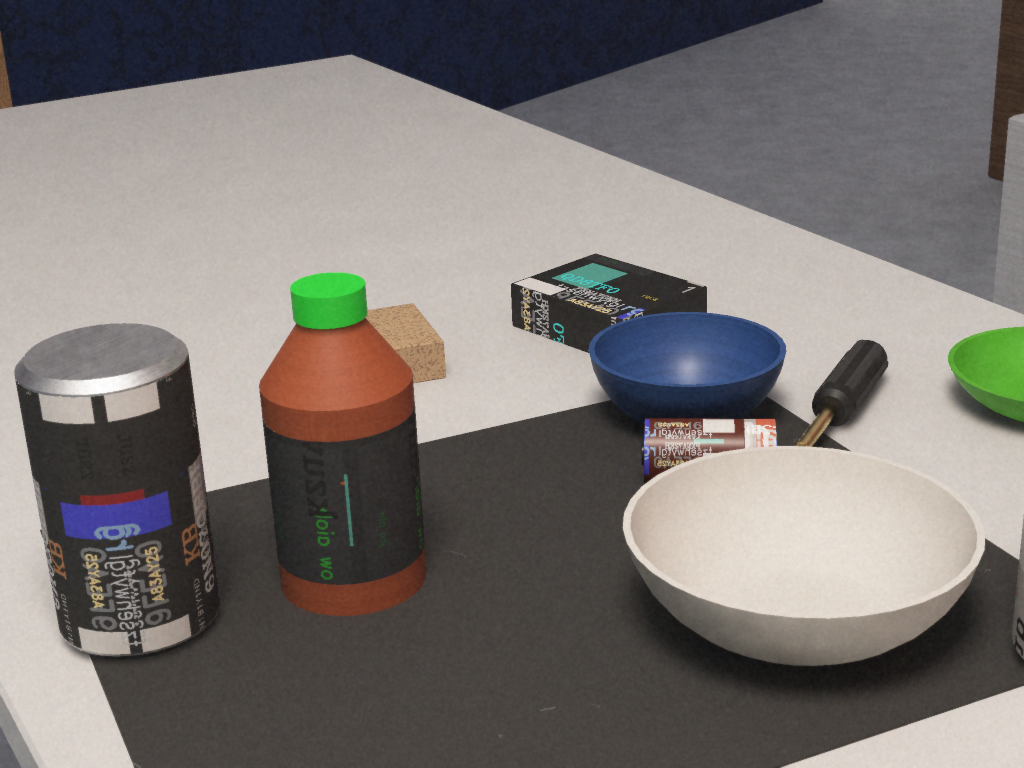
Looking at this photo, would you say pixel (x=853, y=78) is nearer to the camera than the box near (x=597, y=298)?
No.

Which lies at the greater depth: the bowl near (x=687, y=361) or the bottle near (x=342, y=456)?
Between the bowl near (x=687, y=361) and the bottle near (x=342, y=456), the more distant from the lens is the bowl.

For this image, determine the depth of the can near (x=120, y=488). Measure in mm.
The image puts the can near (x=120, y=488) at a depth of 614 mm.

